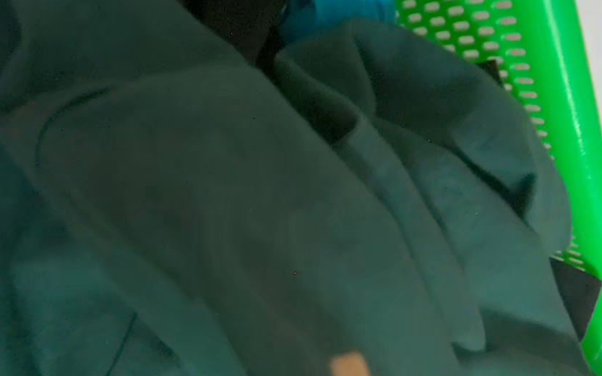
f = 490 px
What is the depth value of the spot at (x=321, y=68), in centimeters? ~18.1 centimeters
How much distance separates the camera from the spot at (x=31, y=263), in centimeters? ~12.5 centimeters
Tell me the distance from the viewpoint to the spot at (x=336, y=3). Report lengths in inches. ~7.6 inches
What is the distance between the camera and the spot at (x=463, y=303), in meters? ~0.169 meters
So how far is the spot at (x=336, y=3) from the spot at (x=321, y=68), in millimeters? ~29 millimeters
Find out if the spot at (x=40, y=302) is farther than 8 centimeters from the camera yep
